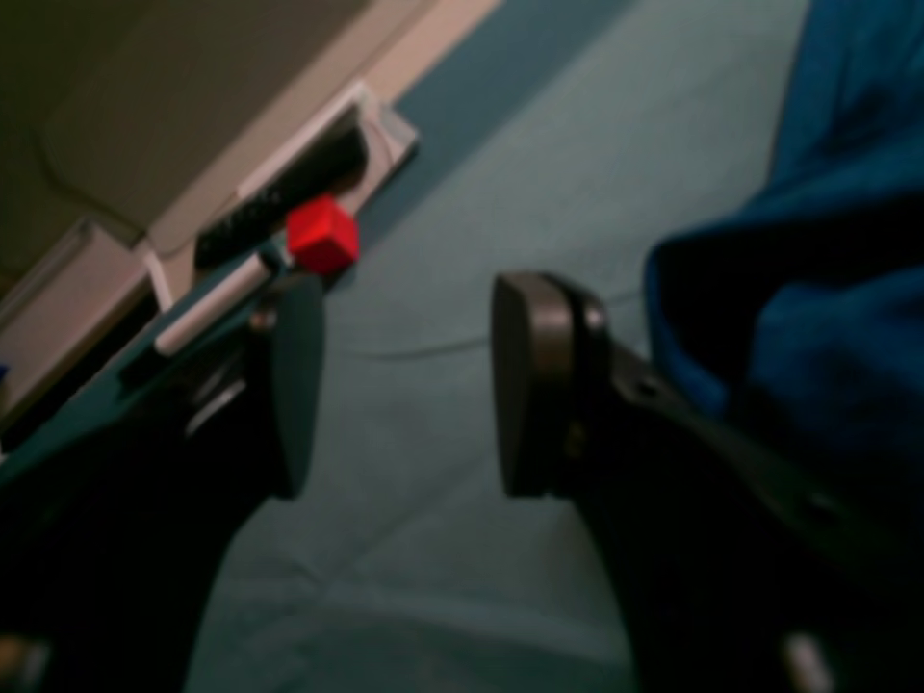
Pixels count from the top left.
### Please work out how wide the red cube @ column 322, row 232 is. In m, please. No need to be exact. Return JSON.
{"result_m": 0.04}

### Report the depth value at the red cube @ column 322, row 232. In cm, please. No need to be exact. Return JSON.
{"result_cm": 28}

